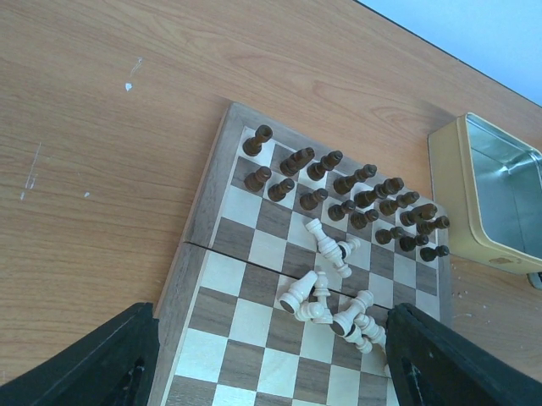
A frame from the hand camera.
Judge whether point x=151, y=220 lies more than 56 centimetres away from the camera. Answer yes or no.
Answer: no
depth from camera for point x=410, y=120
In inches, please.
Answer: 18.4 inches
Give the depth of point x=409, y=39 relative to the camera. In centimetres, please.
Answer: 53.6 centimetres
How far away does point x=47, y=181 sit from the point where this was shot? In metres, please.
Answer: 0.242 metres
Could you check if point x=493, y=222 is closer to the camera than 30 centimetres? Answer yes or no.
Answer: no
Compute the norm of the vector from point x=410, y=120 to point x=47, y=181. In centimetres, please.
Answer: 43.9 centimetres
